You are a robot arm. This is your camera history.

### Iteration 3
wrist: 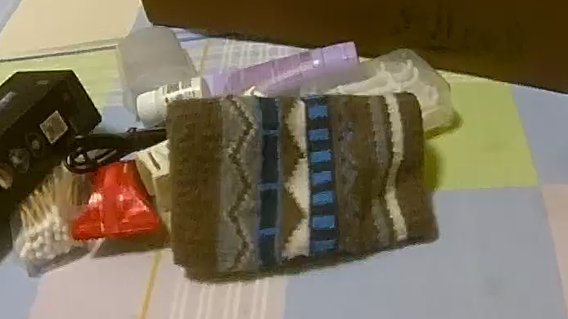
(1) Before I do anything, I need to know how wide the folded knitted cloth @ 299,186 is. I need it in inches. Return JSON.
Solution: {"estimate_in": 3.7}

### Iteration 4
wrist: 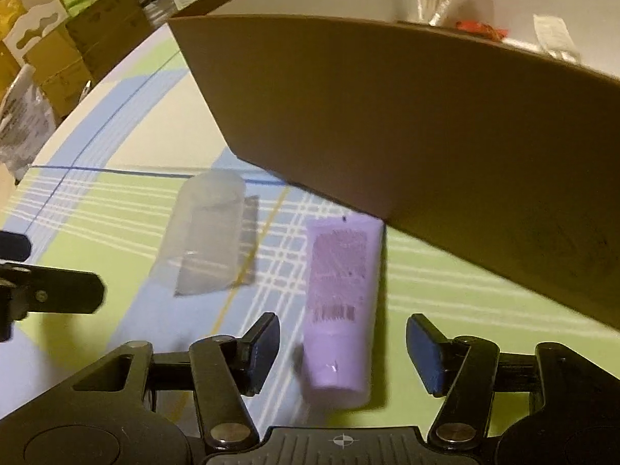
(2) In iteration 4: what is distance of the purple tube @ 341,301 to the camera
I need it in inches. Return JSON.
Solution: {"estimate_in": 5.6}
